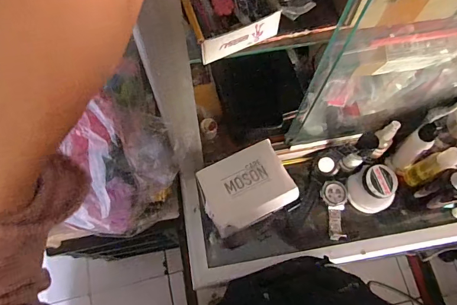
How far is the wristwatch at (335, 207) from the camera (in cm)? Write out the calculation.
Endpoints: (330, 180), (339, 241)
Real size ≈ 10.8 cm
Apparent size = √((339 - 330)² + (241 - 180)²) = 62 px
Focal length ≈ 370 px
Depth = focal length · real size / apparent size = 370 · 10.8 / 62 = 64.5 cm
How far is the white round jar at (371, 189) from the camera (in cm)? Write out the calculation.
Endpoints: (345, 185), (398, 185)
Real size ≈ 9.5 cm
Apparent size = 398 - 345 = 53 px
Depth = focal length · real size / apparent size = 370 · 9.5 / 53 = 66.3 cm
